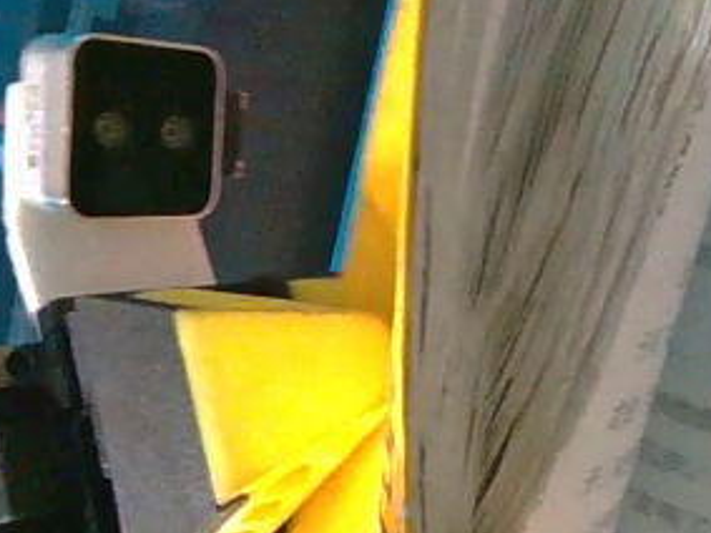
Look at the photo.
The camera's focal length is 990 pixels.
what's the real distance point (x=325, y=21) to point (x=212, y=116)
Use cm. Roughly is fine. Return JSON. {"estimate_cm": 60}
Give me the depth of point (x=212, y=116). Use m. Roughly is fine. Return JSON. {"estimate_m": 0.25}
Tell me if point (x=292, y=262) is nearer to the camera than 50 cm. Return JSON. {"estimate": false}
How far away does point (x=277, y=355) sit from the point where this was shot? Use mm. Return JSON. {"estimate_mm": 167}
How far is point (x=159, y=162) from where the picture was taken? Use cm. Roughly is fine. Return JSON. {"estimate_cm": 24}
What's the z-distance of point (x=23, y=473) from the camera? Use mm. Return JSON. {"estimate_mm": 203}
